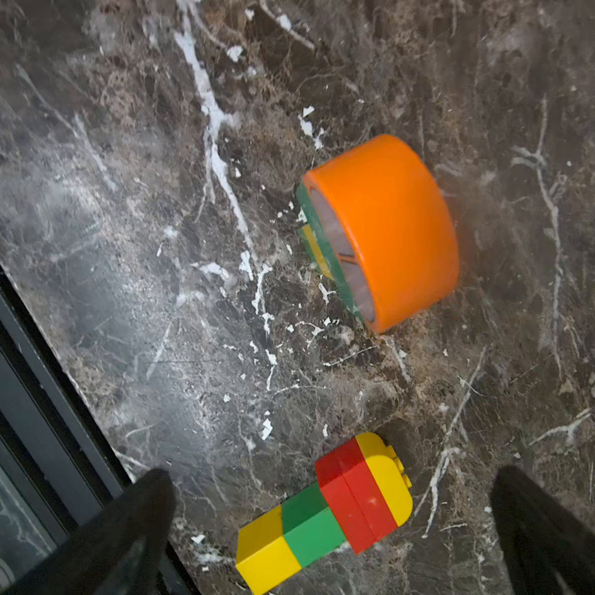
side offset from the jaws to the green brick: 1.9 cm to the left
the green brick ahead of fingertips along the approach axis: 8.7 cm
